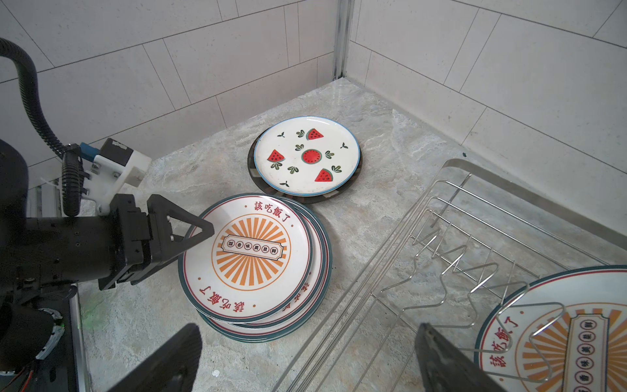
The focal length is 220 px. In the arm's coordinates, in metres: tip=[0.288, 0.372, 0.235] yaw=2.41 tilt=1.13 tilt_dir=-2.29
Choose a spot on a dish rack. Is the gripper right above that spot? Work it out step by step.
Dish rack: pixel (467, 248)
Spot straight below the gripper: (304, 374)
Offset right in the image ≈ 0.259 m
Offset up in the image ≈ 0.149 m
Image right, in the arm's axes = (cos(yaw), sin(yaw)) = (cos(2.41), sin(2.41)) = (-0.744, 0.668)
Image up, in the arm's axes = (-sin(yaw), cos(yaw)) = (-0.668, -0.744)
Move = offset right × image right + offset up × image up = 0.259 × (-0.744, 0.668) + 0.149 × (-0.668, -0.744) = (-0.292, 0.062) m
New position = tip + move = (0.288, 0.372) + (-0.292, 0.062) = (-0.004, 0.434) m
Distance to move = √((-0.292)² + 0.062²) = 0.299 m
Lined up (within 0.02 m)? 0.299 ≥ 0.02, so no
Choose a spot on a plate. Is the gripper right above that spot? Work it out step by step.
Plate: pixel (308, 150)
Spot straight below the gripper: (304, 374)
Offset right in the image ≈ 0.012 m
Offset up in the image ≈ 0.349 m
Image right, in the arm's axes = (cos(yaw), sin(yaw)) = (cos(2.41), sin(2.41)) = (-0.744, 0.668)
Image up, in the arm's axes = (-sin(yaw), cos(yaw)) = (-0.668, -0.744)
Move = offset right × image right + offset up × image up = 0.012 × (-0.744, 0.668) + 0.349 × (-0.668, -0.744) = (-0.242, -0.252) m
New position = tip + move = (0.288, 0.372) + (-0.242, -0.252) = (0.046, 0.120) m
Distance to move = √((-0.242)² + (-0.252)²) = 0.349 m
Lined up (within 0.02 m)? 0.349 ≥ 0.02, so no
